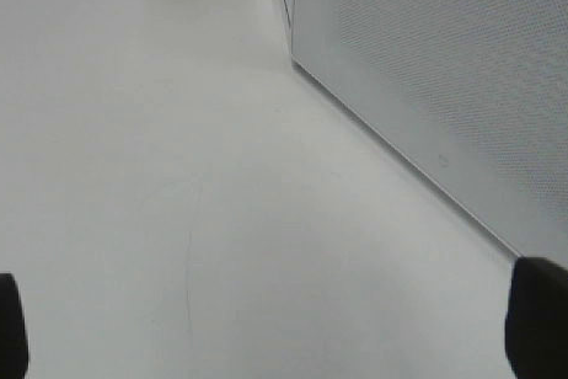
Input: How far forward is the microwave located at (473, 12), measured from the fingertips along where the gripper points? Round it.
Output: ~26 centimetres
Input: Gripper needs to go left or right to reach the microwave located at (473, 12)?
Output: right
